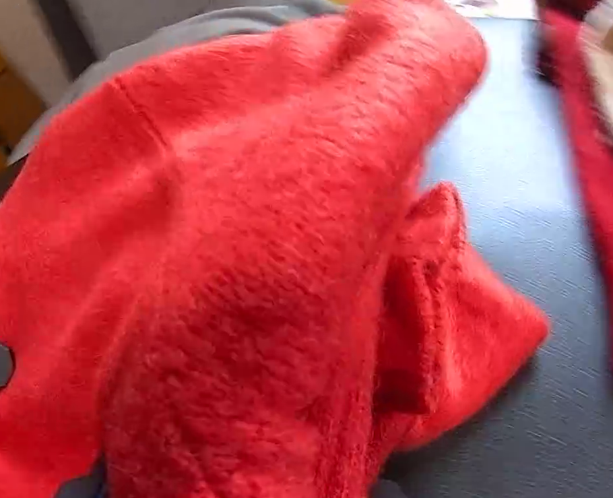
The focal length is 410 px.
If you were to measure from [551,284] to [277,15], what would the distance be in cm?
73.3

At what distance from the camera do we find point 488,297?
0.13m

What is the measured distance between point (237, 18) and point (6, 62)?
108.1cm

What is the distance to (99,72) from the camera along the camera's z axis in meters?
0.81

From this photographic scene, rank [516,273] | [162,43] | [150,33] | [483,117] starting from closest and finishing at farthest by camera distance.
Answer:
[516,273] → [483,117] → [162,43] → [150,33]

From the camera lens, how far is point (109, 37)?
35.96 inches

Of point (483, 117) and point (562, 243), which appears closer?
point (562, 243)

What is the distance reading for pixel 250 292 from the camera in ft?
0.22

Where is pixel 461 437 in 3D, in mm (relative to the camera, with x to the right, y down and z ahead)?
(60, 64, 129)

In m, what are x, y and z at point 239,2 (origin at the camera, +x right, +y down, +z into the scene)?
(-0.110, -0.531, 0.740)

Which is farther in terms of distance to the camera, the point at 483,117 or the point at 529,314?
the point at 483,117

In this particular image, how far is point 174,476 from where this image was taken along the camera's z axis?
61 millimetres

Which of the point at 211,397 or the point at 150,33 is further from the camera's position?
the point at 150,33

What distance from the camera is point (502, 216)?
19.3cm

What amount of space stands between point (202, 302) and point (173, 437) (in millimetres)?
25

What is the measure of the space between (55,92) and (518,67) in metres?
1.59

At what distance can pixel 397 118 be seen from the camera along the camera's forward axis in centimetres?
8.1

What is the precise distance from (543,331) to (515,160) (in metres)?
0.12

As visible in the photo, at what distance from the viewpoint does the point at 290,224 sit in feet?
0.23

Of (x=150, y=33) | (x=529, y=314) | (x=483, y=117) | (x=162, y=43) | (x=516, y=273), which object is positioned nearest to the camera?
(x=529, y=314)

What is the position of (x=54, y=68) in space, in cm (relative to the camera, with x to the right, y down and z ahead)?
(-88.5, -74.4, 121.1)

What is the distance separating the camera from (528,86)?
268 mm

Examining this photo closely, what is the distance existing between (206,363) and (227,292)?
0.042ft
